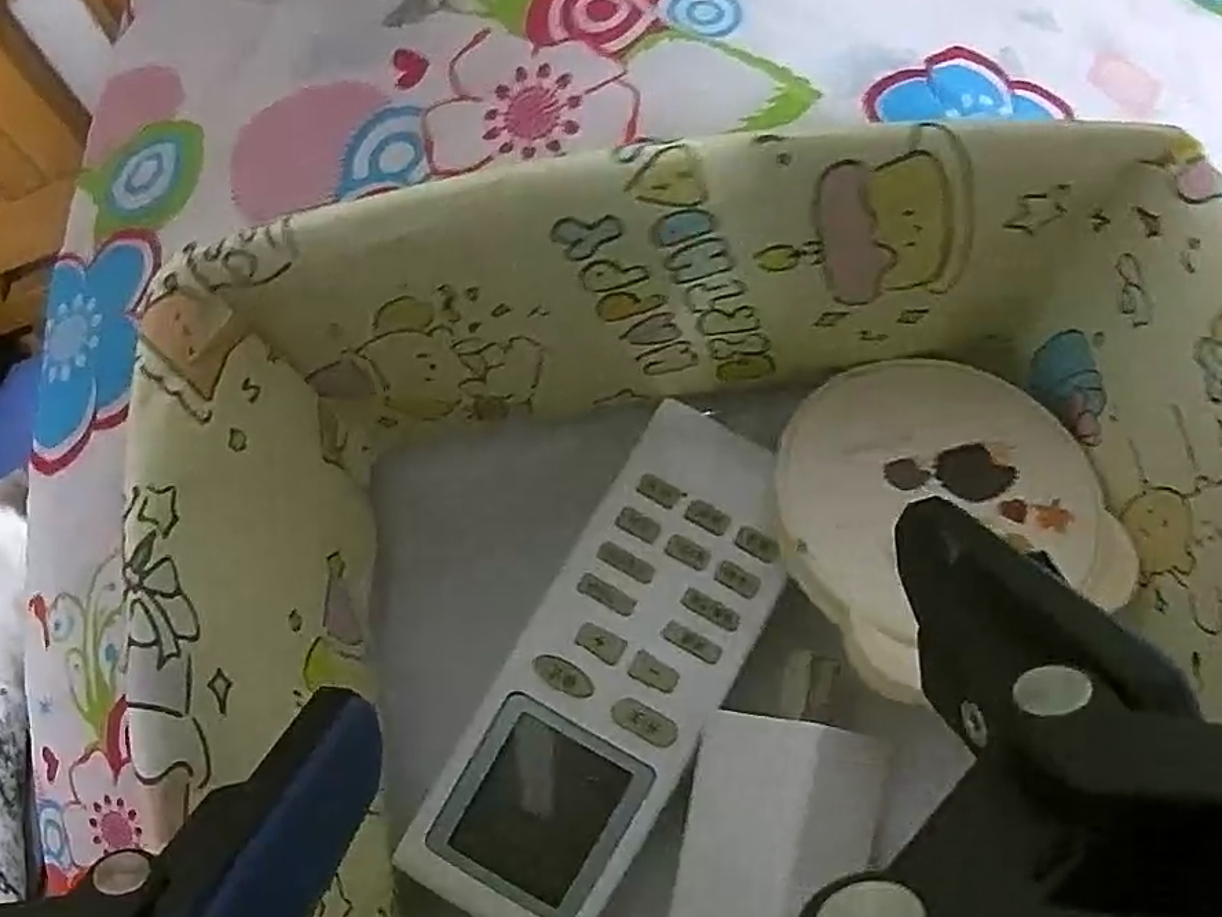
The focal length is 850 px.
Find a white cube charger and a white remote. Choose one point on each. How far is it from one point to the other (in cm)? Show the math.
White cube charger: pixel (789, 796), depth ≈ 14.9 cm
White remote: pixel (559, 777), depth ≈ 16.3 cm
Gap across the image ≈ 4.5 cm
Depth gap = 16.3 - 14.9 = 1.4 cm
Straight-line distance = sqrt(gap across the image^2 + depth gap^2) = sqrt(4.5^2 + 1.4^2) = 4.7 cm
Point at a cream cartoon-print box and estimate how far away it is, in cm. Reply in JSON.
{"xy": [1072, 260], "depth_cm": 16.6}
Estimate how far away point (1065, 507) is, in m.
0.172
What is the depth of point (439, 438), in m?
0.193
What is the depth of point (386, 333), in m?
0.150
